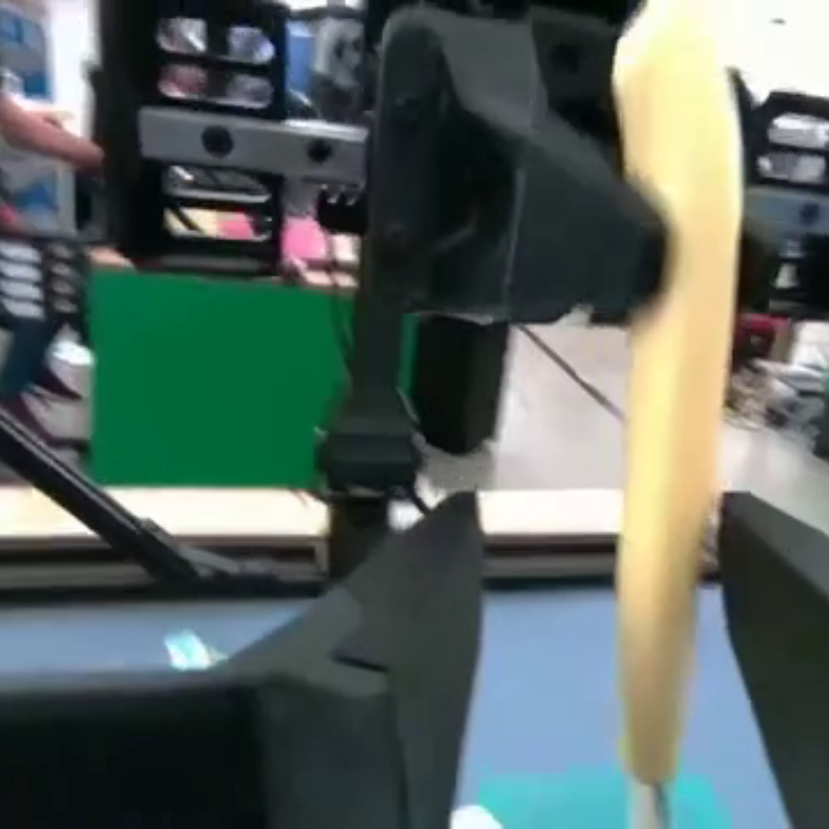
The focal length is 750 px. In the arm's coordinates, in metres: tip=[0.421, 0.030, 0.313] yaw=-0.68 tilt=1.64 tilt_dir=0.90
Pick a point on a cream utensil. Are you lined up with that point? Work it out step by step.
Cream utensil: pixel (680, 392)
Going straight down, the gripper lands at: (597, 535)
Gap right in the picture ≈ 0.008 m
Gap up in the picture ≈ -0.001 m
Picture right, in the arm's axes = (cos(yaw), sin(yaw)) = (cos(-0.68), sin(-0.68)) = (0.778, -0.629)
Picture up, in the arm's axes = (-sin(yaw), cos(yaw)) = (0.629, 0.778)
Move = gap right × picture right + gap up × picture up = 0.008 × (0.778, -0.629) + (-0.001) × (0.629, 0.778) = (0.006, -0.006) m
Goal = tip + move = (0.421, 0.030) + (0.006, -0.006) = (0.427, 0.024) m
Length of the move = √(0.006² + (-0.006)²) = 0.008 m
Lined up (within 0.02 m)? 0.008 < 0.02, so yes
